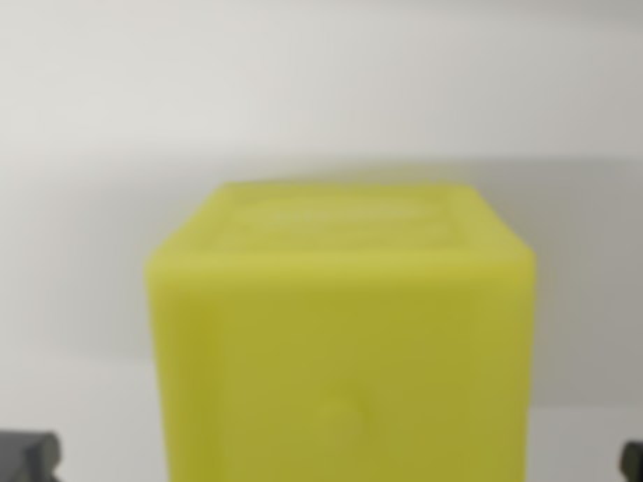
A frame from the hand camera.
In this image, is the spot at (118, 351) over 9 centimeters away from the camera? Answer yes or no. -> yes
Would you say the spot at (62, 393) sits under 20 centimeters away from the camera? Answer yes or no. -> yes
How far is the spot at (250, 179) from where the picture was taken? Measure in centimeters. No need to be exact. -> It's 15 centimeters away.
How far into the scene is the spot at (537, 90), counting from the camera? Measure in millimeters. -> It's roughly 145 millimeters from the lens.
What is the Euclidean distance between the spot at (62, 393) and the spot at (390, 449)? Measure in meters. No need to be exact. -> ~0.09 meters
